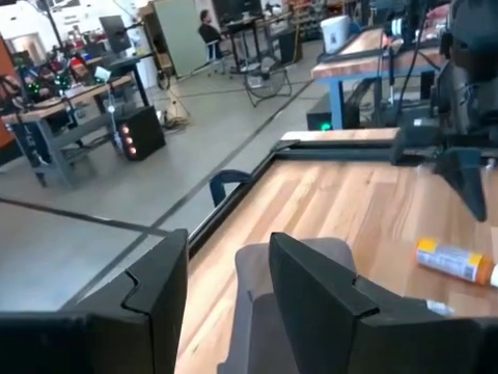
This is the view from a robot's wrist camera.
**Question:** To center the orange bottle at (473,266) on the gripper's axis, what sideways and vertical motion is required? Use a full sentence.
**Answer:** The sideways and vertical offset from the gripper's axis to the orange bottle at (473,266) is 0.302 meters right and 0.161 meters down.

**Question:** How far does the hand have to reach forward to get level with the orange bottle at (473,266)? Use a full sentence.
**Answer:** The approach-axis offset between the TCP and the orange bottle at (473,266) is 0.238 meters.

